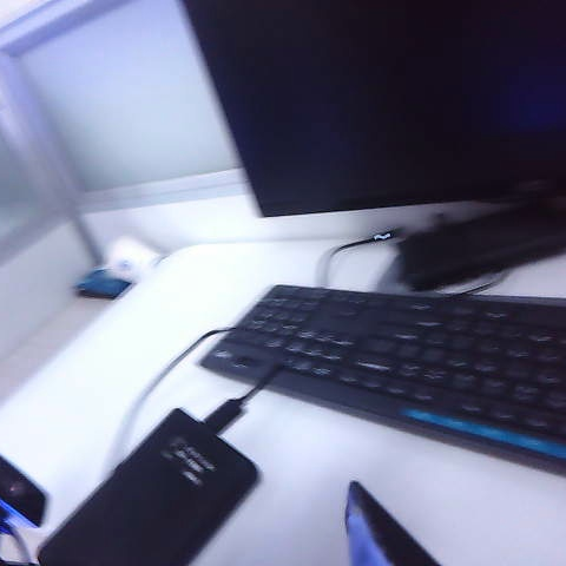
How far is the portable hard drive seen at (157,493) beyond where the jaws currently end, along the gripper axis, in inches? approx. 5.0 in
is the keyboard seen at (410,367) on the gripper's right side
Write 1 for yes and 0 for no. 1
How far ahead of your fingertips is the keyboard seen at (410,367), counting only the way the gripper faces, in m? approx. 0.250 m
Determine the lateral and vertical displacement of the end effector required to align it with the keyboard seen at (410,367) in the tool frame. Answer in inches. right by 6.2 in, then down by 7.2 in
